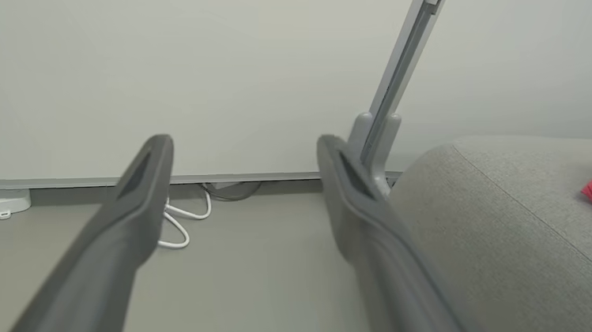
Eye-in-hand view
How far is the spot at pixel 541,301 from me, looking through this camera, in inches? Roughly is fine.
about 17 in
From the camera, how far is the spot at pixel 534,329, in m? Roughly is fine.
about 0.44 m
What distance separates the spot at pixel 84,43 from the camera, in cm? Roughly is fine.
about 54 cm
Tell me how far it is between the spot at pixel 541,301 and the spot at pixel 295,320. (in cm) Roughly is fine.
about 36 cm
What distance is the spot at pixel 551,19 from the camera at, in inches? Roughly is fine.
about 35 in
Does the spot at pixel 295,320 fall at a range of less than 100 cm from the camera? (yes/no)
yes
